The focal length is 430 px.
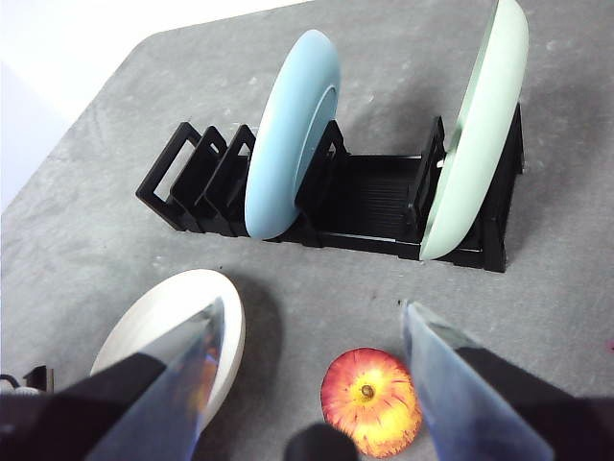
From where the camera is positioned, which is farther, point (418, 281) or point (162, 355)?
point (418, 281)

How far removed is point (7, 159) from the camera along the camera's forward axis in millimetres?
1325

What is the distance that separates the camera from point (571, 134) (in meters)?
0.41

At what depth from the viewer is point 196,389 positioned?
10.6 cm

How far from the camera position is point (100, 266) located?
587mm

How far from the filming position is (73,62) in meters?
1.17

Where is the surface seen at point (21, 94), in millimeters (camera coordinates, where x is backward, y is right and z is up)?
(-1350, -913, 420)

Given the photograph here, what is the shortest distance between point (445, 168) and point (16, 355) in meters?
0.57

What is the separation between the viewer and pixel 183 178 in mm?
515

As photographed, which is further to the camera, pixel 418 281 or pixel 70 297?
pixel 70 297

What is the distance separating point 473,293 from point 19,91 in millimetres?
1513

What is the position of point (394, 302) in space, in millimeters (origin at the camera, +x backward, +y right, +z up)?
(-389, 72, -66)

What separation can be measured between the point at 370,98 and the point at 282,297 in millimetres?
284

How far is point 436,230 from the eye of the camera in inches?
10.85

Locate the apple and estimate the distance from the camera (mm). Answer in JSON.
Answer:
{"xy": [369, 401], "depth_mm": 292}

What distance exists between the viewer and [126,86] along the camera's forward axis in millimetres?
877

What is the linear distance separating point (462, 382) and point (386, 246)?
31.9cm

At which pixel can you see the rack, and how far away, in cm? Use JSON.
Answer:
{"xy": [374, 197], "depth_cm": 46.0}

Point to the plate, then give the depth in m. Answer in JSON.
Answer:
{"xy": [168, 318], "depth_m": 0.475}
